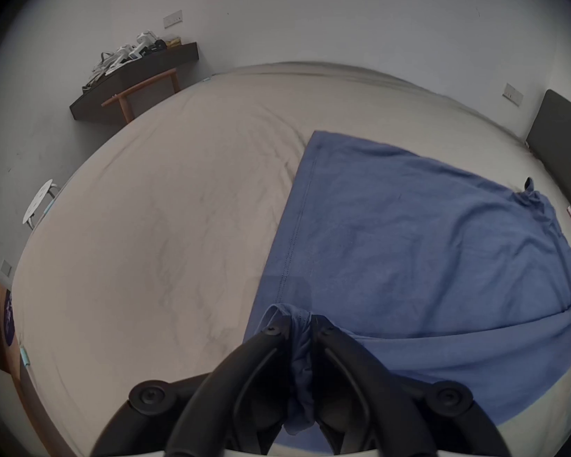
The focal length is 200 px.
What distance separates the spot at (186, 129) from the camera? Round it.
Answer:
Roughly 36 centimetres
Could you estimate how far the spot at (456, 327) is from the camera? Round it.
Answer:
Roughly 12 centimetres
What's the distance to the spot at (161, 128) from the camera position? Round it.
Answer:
Roughly 39 centimetres
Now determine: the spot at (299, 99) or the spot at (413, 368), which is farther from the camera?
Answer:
The spot at (299, 99)
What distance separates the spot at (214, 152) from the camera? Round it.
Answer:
Roughly 28 centimetres
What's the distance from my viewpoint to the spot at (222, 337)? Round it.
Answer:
Roughly 13 centimetres
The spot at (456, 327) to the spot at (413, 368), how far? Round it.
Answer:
Roughly 6 centimetres
